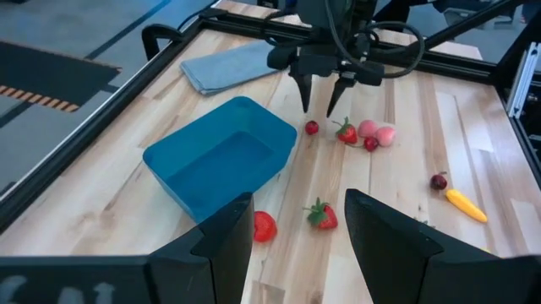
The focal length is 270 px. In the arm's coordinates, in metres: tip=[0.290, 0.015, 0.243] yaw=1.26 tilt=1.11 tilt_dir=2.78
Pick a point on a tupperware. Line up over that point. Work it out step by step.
Tupperware: at (215, 160)
Going straight down, the gripper lands: below the picture
Gap right in the picture ~ -0.081 m
Gap up in the picture ~ 0.231 m
Picture right, in the arm's axes = (cos(yaw), sin(yaw)) = (cos(1.26), sin(1.26)) = (0.306, 0.952)
Picture up, in the arm's axes = (-sin(yaw), cos(yaw)) = (-0.952, 0.306)
Move = gap right * picture right + gap up * picture up = -0.081 * (0.306, 0.952) + 0.231 * (-0.952, 0.306) = (-0.245, -0.006) m
Goal = tip + move = (0.290, 0.015) + (-0.245, -0.006) = (0.045, 0.009) m
Length of the move = sqrt((-0.245)**2 + (-0.006)**2) = 0.245 m
Already lined up (within 0.02 m)? 0.245 >= 0.02, so no
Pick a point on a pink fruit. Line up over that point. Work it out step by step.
Pink fruit: at (367, 127)
Going straight down, the gripper lands: below the picture
Gap right in the picture ~ 0.174 m
Gap up in the picture ~ 0.305 m
Picture right, in the arm's axes = (cos(yaw), sin(yaw)) = (cos(1.26), sin(1.26)) = (0.306, 0.952)
Picture up, in the arm's axes = (-sin(yaw), cos(yaw)) = (-0.952, 0.306)
Move = gap right * picture right + gap up * picture up = 0.174 * (0.306, 0.952) + 0.305 * (-0.952, 0.306) = (-0.237, 0.259) m
Goal = tip + move = (0.290, 0.015) + (-0.237, 0.259) = (0.053, 0.274) m
Length of the move = sqrt((-0.237)**2 + 0.259**2) = 0.351 m
Already lined up (within 0.02 m)? 0.351 >= 0.02, so no
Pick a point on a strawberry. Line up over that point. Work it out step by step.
Strawberry: at (322, 216)
Going straight down, the gripper lands: below the picture
Gap right in the picture ~ 0.073 m
Gap up in the picture ~ 0.125 m
Picture right, in the arm's axes = (cos(yaw), sin(yaw)) = (cos(1.26), sin(1.26)) = (0.306, 0.952)
Picture up, in the arm's axes = (-sin(yaw), cos(yaw)) = (-0.952, 0.306)
Move = gap right * picture right + gap up * picture up = 0.073 * (0.306, 0.952) + 0.125 * (-0.952, 0.306) = (-0.097, 0.108) m
Goal = tip + move = (0.290, 0.015) + (-0.097, 0.108) = (0.193, 0.123) m
Length of the move = sqrt((-0.097)**2 + 0.108**2) = 0.145 m
Already lined up (within 0.02 m)? 0.145 >= 0.02, so no
